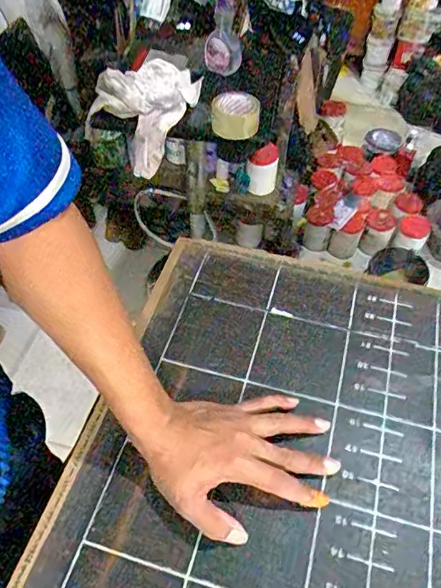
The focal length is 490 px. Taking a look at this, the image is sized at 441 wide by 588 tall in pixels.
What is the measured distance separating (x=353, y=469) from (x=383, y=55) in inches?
95.09

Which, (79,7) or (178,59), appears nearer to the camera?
(178,59)

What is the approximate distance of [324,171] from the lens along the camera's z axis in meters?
2.064

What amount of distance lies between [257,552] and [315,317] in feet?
0.897

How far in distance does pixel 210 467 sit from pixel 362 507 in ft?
0.493

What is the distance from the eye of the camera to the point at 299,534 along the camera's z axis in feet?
1.445

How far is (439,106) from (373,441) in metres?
2.250

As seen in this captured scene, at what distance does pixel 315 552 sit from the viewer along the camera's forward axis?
432mm

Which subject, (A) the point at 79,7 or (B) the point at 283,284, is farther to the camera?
(A) the point at 79,7

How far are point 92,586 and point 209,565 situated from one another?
103mm

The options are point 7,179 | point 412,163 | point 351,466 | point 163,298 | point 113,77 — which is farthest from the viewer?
point 412,163

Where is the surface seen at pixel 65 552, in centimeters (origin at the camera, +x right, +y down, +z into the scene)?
(-13.9, 23.2, 43.3)

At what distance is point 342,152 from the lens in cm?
199.8

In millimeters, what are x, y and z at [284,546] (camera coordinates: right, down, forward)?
(57, 227, 436)

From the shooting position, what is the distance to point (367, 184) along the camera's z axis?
199.1 centimetres

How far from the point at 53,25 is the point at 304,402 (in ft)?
5.647

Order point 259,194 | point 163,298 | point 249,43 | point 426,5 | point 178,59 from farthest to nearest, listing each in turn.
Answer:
point 426,5, point 259,194, point 249,43, point 178,59, point 163,298

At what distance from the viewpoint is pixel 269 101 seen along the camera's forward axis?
59.03 inches

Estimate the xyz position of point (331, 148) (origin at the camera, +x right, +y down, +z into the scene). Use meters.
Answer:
(0.460, -0.602, 2.016)

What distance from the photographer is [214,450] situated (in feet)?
1.481

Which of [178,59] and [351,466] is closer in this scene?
[351,466]

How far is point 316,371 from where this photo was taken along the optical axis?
54.8 centimetres

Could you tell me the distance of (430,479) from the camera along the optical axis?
476mm
